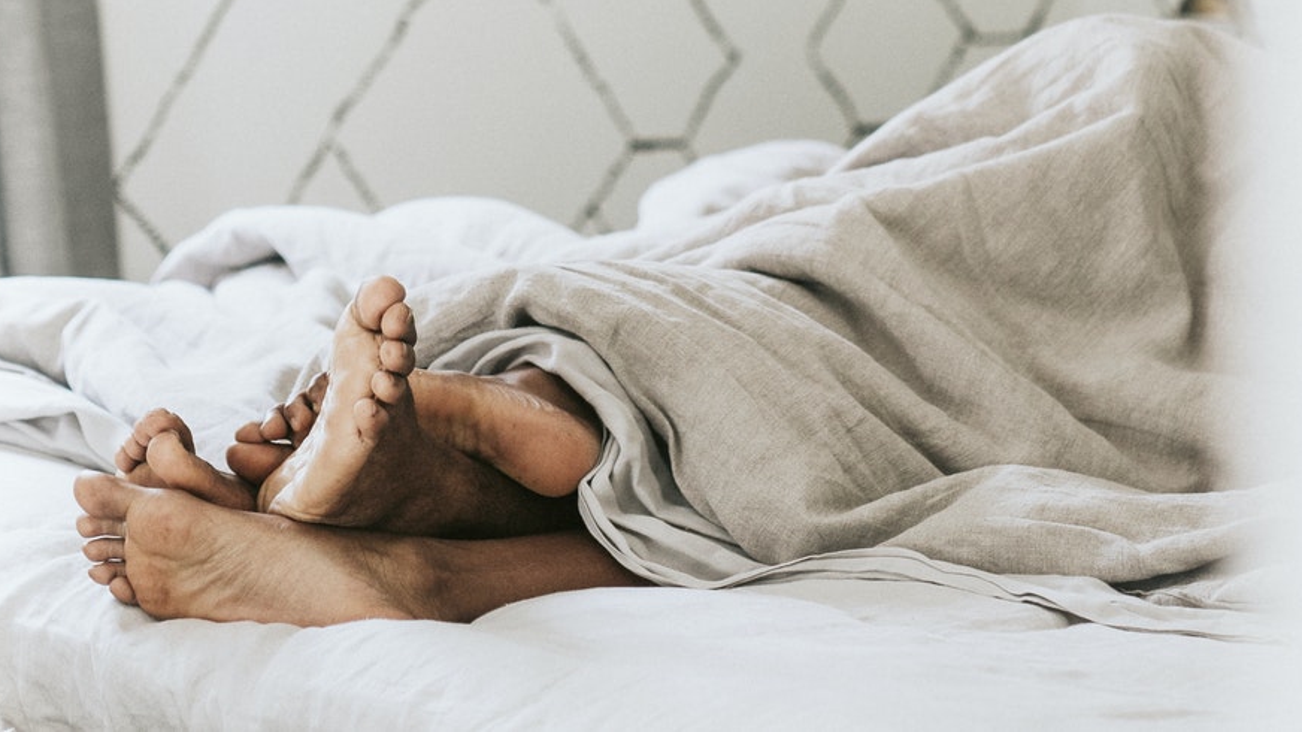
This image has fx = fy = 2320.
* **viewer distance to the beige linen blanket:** 180 centimeters
